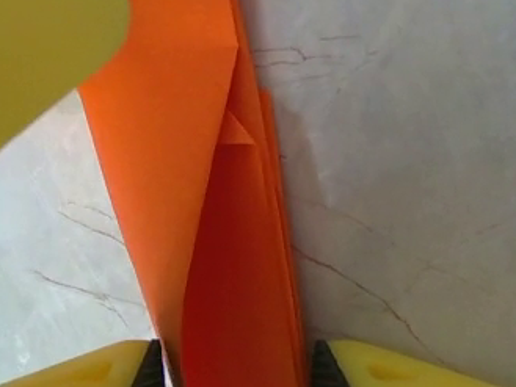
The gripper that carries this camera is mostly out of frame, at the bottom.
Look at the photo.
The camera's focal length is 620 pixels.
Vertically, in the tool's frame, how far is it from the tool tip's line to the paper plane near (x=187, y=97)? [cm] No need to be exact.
4 cm up
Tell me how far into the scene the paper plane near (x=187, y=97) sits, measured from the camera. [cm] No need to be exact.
10 cm
